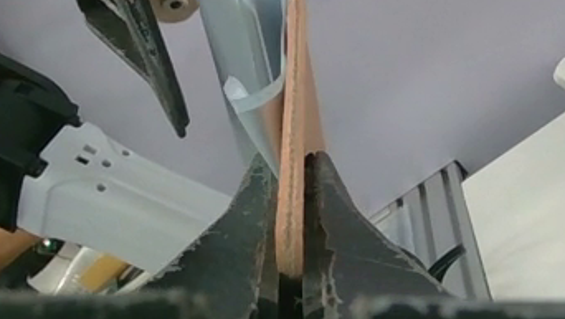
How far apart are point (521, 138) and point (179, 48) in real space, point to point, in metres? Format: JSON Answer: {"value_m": 0.366}
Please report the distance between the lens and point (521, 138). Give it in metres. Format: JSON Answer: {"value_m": 0.740}
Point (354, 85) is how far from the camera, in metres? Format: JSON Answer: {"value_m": 0.730}
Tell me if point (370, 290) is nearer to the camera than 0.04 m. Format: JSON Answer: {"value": false}
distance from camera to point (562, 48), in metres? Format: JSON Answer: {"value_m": 0.688}
